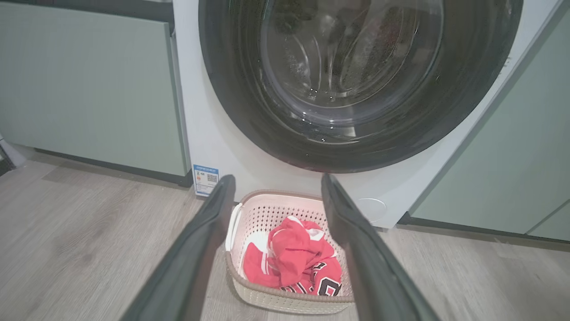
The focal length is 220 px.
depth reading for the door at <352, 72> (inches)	16.8
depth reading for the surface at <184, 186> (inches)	27.6
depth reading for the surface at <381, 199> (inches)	23.4
